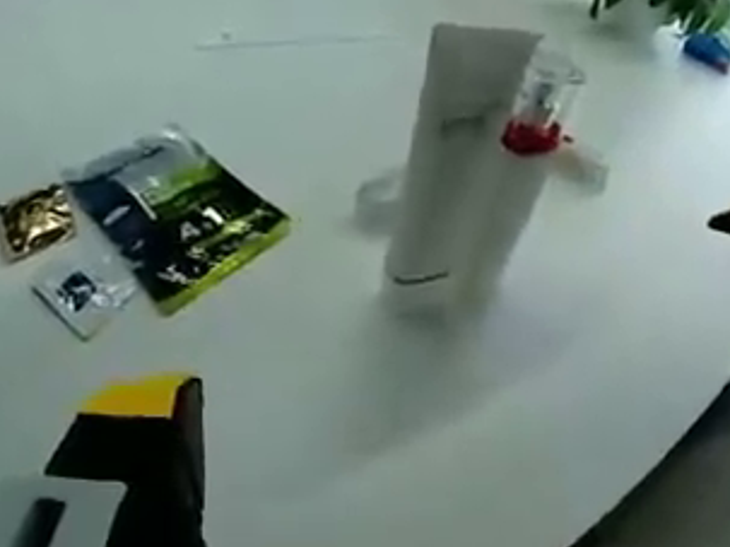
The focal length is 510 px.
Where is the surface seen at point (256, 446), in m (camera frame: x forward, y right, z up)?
(0.254, -0.060, -0.092)

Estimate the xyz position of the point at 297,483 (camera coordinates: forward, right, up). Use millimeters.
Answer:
(244, -39, -107)

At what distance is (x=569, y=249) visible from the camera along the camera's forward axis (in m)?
0.393

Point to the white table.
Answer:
(10, 59)

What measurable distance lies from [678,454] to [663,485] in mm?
30

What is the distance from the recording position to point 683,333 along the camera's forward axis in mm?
340

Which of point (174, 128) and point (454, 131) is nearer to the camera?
point (454, 131)

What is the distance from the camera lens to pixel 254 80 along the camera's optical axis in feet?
1.616

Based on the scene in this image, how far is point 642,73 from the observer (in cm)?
75.6

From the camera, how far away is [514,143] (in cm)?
25.6

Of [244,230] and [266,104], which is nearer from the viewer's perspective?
[244,230]

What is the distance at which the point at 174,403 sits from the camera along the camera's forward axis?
103 mm

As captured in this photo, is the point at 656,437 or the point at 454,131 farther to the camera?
the point at 656,437

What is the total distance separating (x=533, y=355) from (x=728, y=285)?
0.233m

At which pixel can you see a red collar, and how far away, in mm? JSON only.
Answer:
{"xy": [531, 140], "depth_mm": 256}

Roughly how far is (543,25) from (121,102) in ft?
2.472

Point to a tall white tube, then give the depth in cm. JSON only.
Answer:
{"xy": [456, 167], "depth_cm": 24.5}

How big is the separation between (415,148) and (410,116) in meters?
0.276

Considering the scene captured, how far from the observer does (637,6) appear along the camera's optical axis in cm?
80.7

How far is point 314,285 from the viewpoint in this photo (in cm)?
33.3
